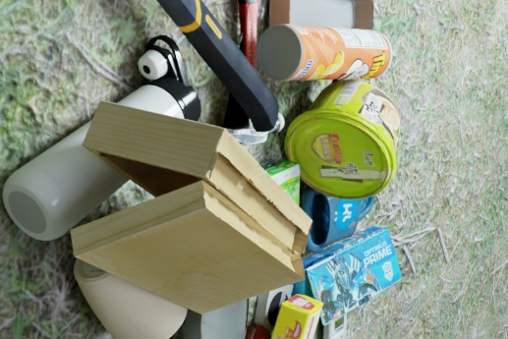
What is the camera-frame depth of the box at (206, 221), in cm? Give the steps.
Edge pixels: (75, 227), (303, 277)
Real size across the line of sight: about 21.4 cm
Size in the image = sqrt((303 - 75)^2 + (277 - 227)^2) = 233 px
Focal length: about 900 px
Distance = focal length * real size / size in the image = 900 * 21.4 / 233 = 82.7 cm
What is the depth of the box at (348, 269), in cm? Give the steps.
Edge pixels: (295, 292), (391, 237)
Real size across the line of sight: about 16.1 cm
Size in the image = sqrt((391 - 295)^2 + (292 - 237)^2) = 111 px
Distance = focal length * real size / size in the image = 900 * 16.1 / 111 = 130.5 cm
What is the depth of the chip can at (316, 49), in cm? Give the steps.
Edge pixels: (257, 52), (391, 52)
Real size across the line of sight: about 16.2 cm
Size in the image = 391 - 257 = 134 px
Distance = focal length * real size / size in the image = 900 * 16.2 / 134 = 108.8 cm
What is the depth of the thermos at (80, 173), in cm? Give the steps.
Edge pixels: (16, 226), (183, 62)
Real size across the line of sight: about 22.0 cm
Size in the image = sqrt((183 - 16)^2 + (226 - 62)^2) = 234 px
Distance = focal length * real size / size in the image = 900 * 22.0 / 234 = 84.6 cm
